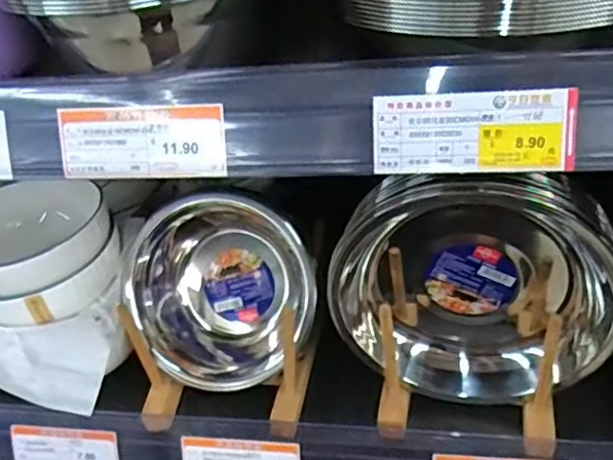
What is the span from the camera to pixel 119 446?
499mm

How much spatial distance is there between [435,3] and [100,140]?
0.648ft

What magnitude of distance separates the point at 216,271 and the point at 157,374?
0.10 meters

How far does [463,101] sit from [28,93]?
23.4 centimetres

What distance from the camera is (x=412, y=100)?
29.9cm

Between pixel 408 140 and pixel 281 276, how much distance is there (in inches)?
9.96

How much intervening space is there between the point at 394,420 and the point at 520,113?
0.884ft

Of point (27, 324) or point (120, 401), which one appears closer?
point (27, 324)

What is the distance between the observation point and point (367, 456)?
464 mm

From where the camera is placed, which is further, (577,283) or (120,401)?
(120,401)

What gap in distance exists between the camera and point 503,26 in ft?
1.07

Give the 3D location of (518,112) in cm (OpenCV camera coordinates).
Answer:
(10.1, -5.6, 29.1)

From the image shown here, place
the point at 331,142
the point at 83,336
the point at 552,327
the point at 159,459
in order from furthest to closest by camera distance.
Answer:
the point at 159,459 > the point at 83,336 > the point at 552,327 > the point at 331,142

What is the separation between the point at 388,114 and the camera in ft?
0.99

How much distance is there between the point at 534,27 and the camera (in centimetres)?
32.1

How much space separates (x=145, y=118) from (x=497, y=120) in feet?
0.60

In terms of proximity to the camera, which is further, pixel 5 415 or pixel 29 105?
pixel 5 415

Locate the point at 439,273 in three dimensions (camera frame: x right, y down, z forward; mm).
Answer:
(97, 32, 441)

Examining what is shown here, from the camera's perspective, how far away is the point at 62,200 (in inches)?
20.32

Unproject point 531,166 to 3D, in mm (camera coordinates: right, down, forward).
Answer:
(109, -31, 295)

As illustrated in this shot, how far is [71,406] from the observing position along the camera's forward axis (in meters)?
0.43

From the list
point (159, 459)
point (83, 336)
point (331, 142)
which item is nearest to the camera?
point (331, 142)

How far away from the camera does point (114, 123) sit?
33.3cm
